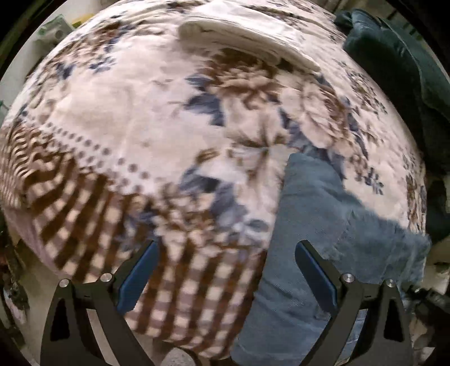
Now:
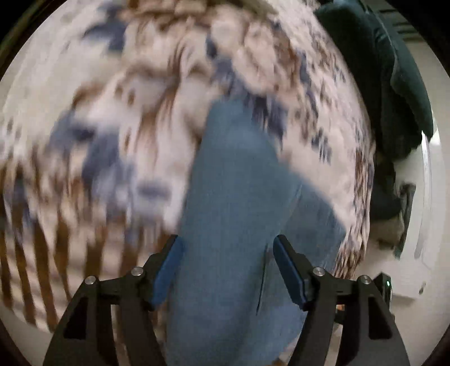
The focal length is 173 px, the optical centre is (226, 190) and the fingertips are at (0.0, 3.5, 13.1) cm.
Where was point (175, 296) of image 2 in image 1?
[258, 295]
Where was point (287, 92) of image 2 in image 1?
[341, 141]
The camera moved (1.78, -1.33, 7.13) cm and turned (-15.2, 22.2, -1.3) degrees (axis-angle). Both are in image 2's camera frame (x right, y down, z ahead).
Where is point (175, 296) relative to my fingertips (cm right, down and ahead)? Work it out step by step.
In image 1: (258, 295)
Lens distortion: too large to triangulate
Estimated depth ≈ 12.9 cm
Right of the camera ≈ -4.6 cm
Down from the camera ≈ 9.6 cm
Offset = (right, down, depth) - fingertips = (-4.6, 9.6, 12.9) - (0.0, 3.5, 13.1) = (-4.6, 6.1, -0.2) cm
Would closing now pinch that exact spot? no
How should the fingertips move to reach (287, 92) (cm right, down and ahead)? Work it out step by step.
In image 1: (341, 141)
Lens distortion: too large to triangulate
Estimated depth ≈ 20.3 cm
Right of the camera ≈ 8.6 cm
Down from the camera ≈ -13.7 cm
Offset = (right, down, depth) - fingertips = (8.6, -13.7, 20.3) - (0.0, 3.5, 13.1) = (8.6, -17.2, 7.2) cm
Would closing now pinch that exact spot? no
